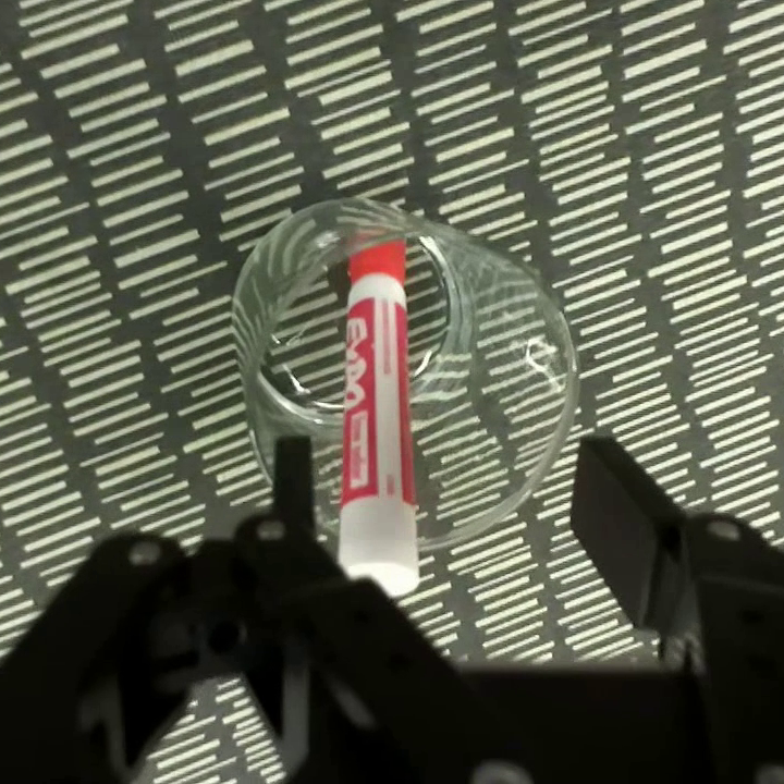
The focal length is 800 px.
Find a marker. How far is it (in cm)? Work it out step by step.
Pixel: (378, 402)
Edges: (343, 419), (410, 417)
Apparent size = √((410 - 343)² + (419 - 417)²) = 67 px
Physical size ≈ 1.7 cm
Depth = focal length × physical size / apparent size = 800 × 1.7 / 67 = 20.3 cm
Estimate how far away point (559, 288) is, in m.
0.279
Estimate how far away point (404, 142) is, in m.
0.254
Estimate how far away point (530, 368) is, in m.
0.284
